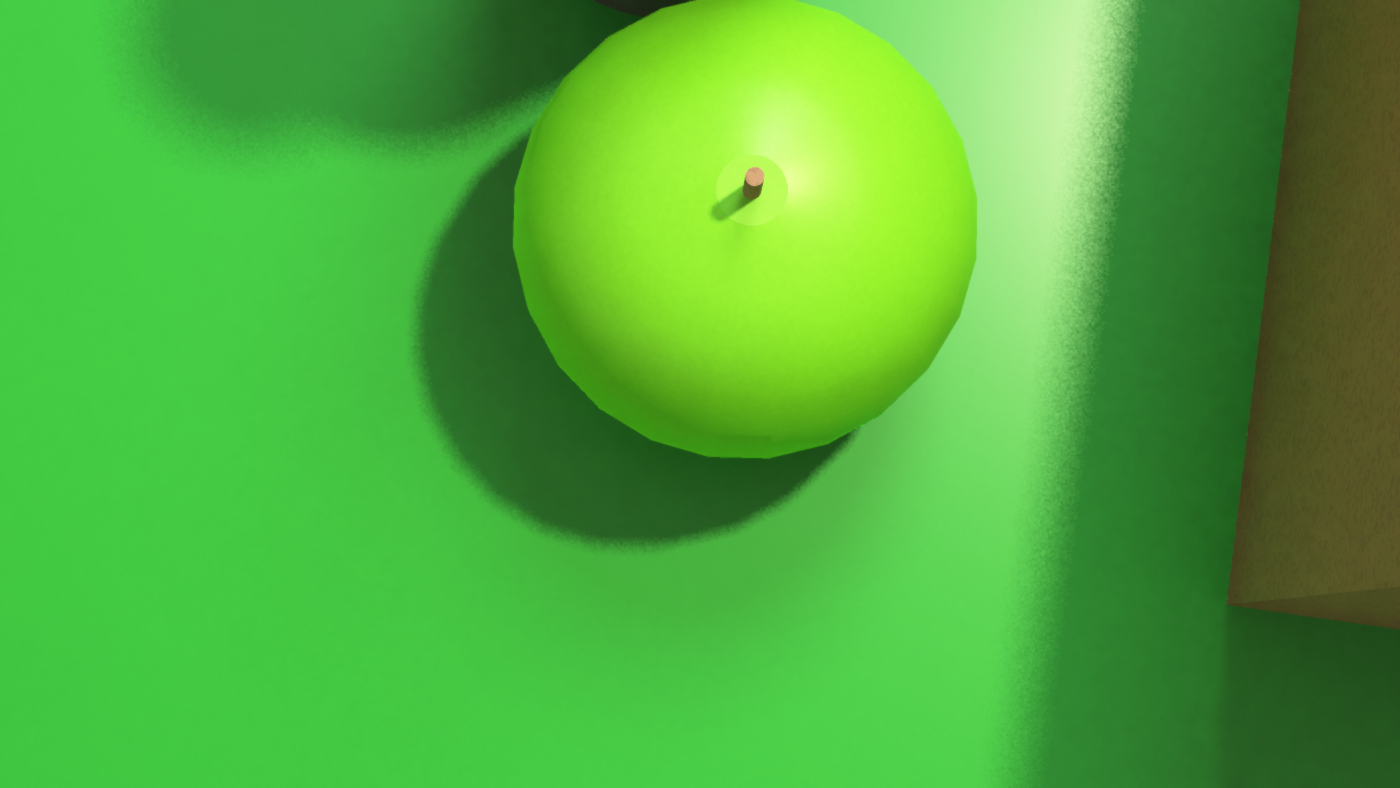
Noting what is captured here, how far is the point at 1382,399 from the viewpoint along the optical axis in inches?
13.36

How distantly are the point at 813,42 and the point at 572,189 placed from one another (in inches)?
1.51

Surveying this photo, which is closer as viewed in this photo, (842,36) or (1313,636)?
(842,36)

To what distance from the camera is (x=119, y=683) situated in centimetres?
41.2

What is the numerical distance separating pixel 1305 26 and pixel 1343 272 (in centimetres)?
6.3

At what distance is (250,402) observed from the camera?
417mm

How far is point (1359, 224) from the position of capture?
1.197 ft

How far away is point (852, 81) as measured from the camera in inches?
14.44

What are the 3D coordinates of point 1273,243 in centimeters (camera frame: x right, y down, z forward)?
(8.8, -2.3, 41.9)

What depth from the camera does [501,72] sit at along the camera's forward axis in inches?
16.63

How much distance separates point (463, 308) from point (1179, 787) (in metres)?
0.131

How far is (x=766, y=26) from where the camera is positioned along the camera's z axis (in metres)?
0.370

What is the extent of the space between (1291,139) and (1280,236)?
0.015 meters

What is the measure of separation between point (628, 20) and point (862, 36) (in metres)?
0.058

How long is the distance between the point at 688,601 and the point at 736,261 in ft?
0.243

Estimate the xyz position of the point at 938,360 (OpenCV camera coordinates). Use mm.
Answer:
(37, -5, 419)

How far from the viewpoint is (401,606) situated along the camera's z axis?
41.4 centimetres

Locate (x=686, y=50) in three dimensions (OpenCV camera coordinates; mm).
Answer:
(-2, -46, 368)

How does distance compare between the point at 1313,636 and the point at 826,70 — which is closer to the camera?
the point at 826,70

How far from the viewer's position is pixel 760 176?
0.349 metres
